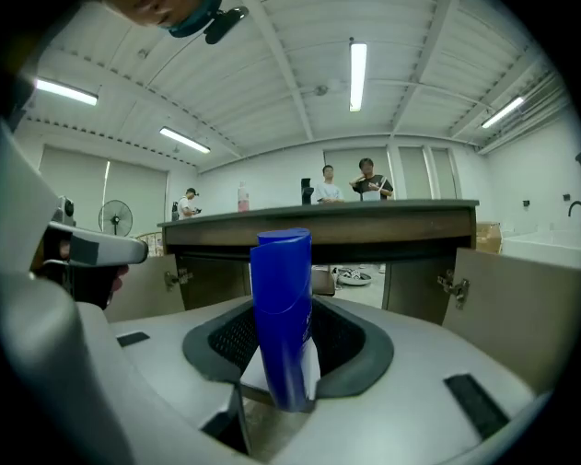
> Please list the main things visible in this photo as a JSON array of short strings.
["blue bottle", "gripper", "long counter", "open cabinet doors", "people", "standing fan", "ceiling lights", "clear bottle"]
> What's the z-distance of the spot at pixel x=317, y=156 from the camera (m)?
approximately 2.95 meters
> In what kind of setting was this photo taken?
The photo was taken indoors, in a room with white walls and long ceiling lights.
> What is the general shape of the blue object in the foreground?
An upright, roughly cylindrical shape
